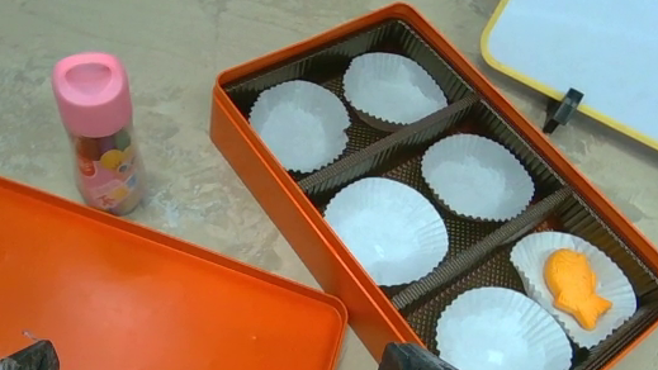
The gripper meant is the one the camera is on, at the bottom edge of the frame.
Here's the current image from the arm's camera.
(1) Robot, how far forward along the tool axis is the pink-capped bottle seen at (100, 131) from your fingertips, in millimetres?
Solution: 190 millimetres.
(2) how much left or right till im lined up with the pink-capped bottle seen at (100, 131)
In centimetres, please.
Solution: Left 8.5 centimetres.
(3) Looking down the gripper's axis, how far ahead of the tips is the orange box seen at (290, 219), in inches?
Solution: 8.0 inches.
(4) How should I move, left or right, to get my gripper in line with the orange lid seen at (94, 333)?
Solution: Left.
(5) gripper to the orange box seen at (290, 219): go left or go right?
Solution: Right.
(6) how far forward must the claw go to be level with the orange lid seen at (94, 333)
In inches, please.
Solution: 5.0 inches.
